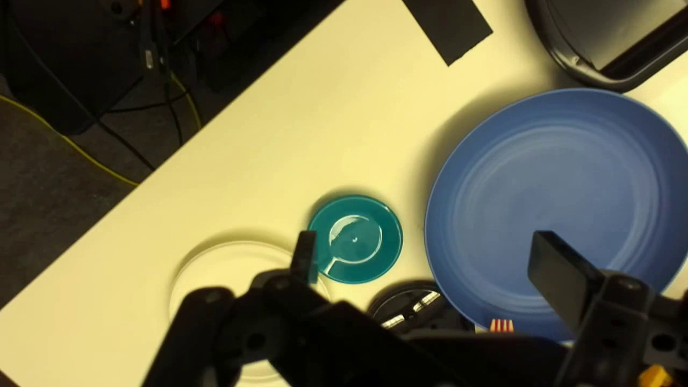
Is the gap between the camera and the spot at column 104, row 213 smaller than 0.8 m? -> No
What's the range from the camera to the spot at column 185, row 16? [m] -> Approx. 0.406 m
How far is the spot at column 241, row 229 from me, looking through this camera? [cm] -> Approx. 41.6 cm
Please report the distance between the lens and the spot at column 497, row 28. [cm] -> Approx. 36.0 cm
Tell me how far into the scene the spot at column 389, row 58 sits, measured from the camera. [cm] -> Approx. 36.9 cm
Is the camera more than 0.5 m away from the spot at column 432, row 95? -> No
